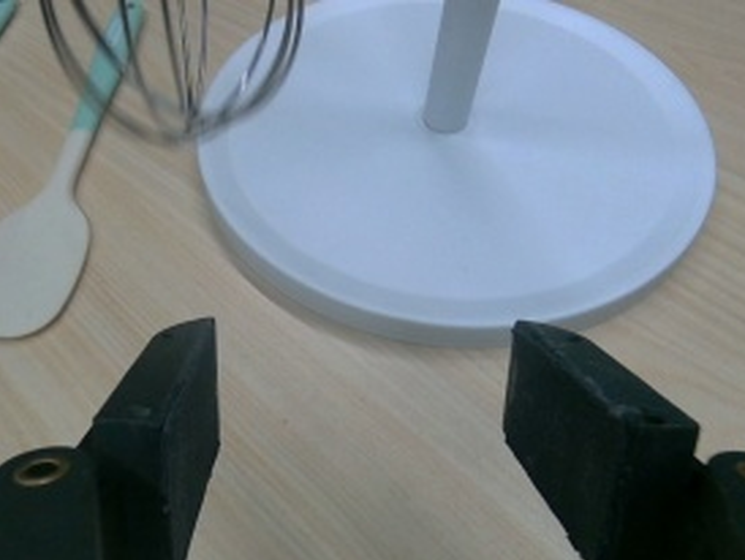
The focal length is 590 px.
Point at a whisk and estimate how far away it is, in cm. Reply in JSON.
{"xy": [175, 115], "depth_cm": 27.1}
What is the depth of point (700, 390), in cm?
19.0
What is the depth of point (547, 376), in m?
0.087
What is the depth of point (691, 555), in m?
0.068
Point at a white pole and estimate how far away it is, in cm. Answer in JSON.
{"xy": [463, 61], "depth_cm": 21.6}
